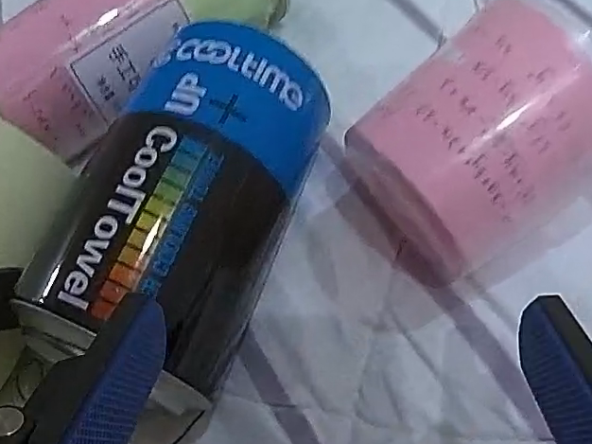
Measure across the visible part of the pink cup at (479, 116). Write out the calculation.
Actual size ~ 5.8 cm
Opposite edges: (426, 59), (563, 207)
Size in pixels = sqrt((563 - 426)**2 + (207 - 59)**2) = 202 px
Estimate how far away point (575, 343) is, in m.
0.094
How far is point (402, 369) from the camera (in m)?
0.160
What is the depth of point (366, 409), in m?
0.154
